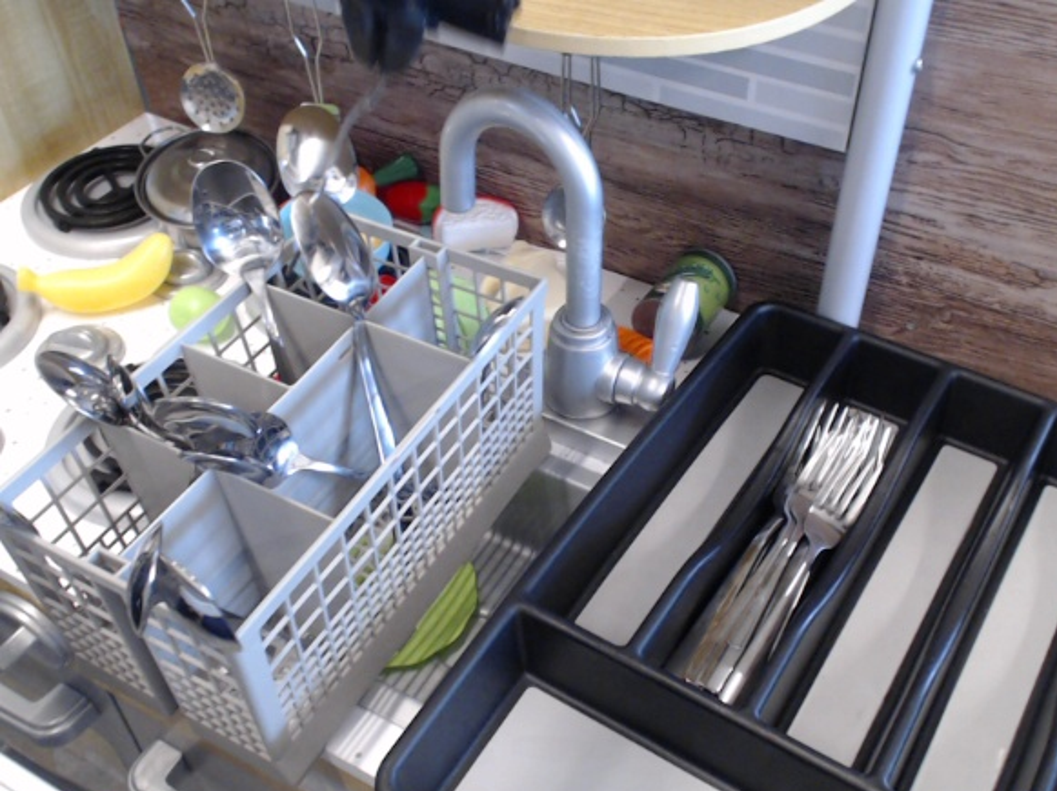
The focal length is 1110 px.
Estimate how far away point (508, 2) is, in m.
0.450
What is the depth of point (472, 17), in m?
0.464
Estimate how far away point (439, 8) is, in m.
0.463
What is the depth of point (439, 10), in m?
0.464
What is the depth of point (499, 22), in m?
0.464
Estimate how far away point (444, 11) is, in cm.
46.4
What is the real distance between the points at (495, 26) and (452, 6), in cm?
2.0
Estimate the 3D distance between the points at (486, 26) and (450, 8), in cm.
1.7
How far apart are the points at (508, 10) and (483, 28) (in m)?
0.022
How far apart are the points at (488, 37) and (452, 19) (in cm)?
1.7
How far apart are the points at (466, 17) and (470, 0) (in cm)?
1.7
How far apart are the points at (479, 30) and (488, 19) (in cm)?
0.6
